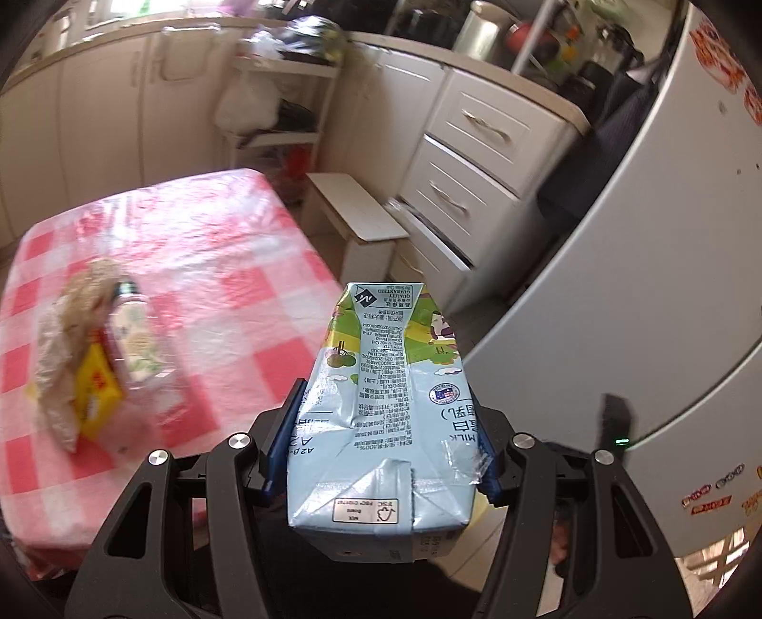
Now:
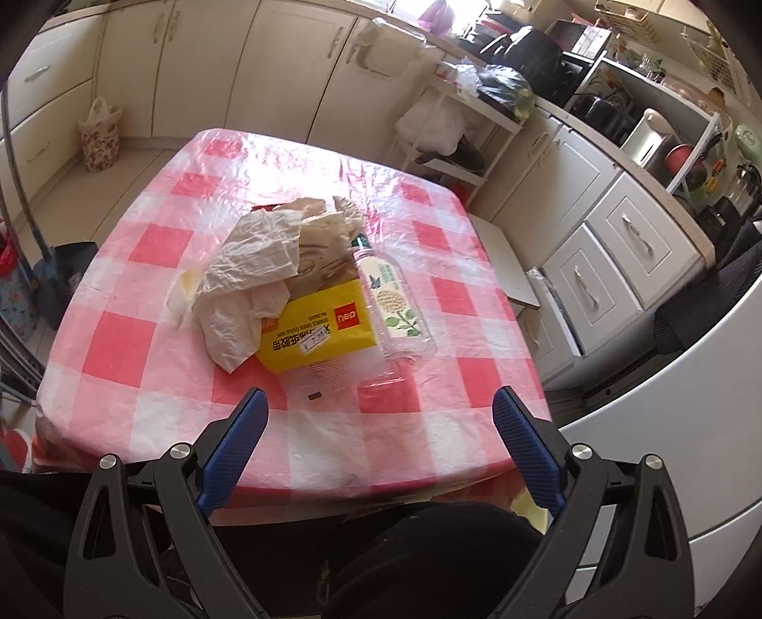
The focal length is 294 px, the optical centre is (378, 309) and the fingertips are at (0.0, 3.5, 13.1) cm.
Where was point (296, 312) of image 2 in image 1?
[81, 388]
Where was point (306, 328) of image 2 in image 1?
[88, 400]
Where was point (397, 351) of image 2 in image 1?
[151, 390]
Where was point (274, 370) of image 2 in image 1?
[92, 439]
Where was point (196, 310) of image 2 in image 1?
[43, 413]
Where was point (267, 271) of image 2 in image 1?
[55, 364]
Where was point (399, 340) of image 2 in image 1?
[143, 381]
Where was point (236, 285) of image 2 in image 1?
[48, 384]
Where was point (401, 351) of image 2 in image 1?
[155, 388]
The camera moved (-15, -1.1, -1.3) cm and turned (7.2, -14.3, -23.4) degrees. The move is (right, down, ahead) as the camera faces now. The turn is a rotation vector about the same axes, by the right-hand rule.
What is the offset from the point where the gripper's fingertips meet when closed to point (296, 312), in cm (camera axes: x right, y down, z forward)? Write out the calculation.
In image 1: (81, 388)
Lens distortion: too large to triangulate
Estimated depth: about 19.7 cm
Right of the camera: about -5.7 cm
Down from the camera: about 0.2 cm
Offset = (right, down, depth) - fingertips = (-5.7, 0.2, 19.7) - (0.0, 3.5, 13.1) = (-5.7, -3.3, 6.6) cm
Between the fingers? no
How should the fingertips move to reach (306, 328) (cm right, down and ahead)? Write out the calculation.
In image 1: (88, 400)
Lens distortion: too large to triangulate
Estimated depth: about 19.3 cm
Right of the camera: about -4.9 cm
Down from the camera: about 1.3 cm
Offset = (right, down, depth) - fingertips = (-4.9, 1.3, 19.3) - (0.0, 3.5, 13.1) = (-4.9, -2.2, 6.2) cm
Between the fingers? no
